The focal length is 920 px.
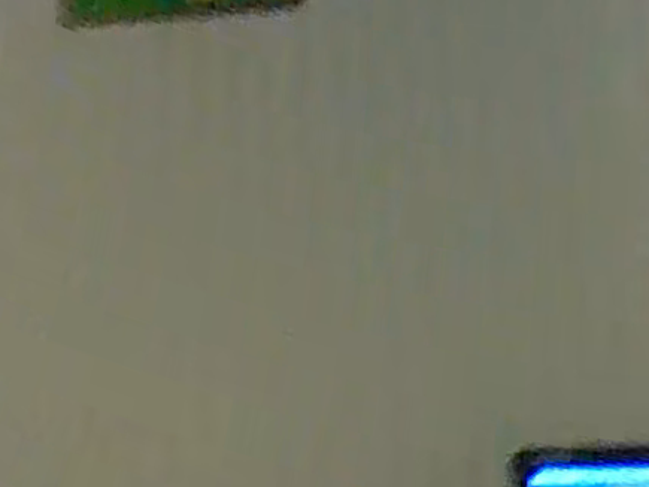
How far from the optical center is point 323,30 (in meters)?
1.058

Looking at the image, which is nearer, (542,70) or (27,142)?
(542,70)

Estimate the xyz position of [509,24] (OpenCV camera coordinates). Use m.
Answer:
(0.203, -0.240, 1.023)

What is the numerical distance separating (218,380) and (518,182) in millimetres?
422

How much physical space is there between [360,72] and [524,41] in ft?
0.600

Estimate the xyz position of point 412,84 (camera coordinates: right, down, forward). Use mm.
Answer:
(99, -179, 1044)

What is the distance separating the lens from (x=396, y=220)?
1.038 metres

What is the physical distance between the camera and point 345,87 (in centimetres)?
105.4

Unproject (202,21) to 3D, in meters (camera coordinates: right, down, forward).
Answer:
(-0.142, -0.257, 1.067)

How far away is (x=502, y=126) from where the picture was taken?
3.368 ft

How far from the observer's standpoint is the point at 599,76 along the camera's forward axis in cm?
104.9

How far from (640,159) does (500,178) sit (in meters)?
0.164

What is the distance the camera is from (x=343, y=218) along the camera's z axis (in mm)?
1045

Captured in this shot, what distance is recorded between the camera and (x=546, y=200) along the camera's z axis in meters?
1.032

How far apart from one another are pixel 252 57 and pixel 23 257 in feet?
1.476

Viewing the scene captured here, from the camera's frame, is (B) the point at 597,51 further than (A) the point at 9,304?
No

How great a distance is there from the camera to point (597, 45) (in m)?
1.045

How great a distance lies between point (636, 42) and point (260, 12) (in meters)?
0.426

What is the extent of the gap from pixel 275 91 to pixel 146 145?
17.8 cm

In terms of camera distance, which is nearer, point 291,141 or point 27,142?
point 291,141

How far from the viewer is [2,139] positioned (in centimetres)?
130.2
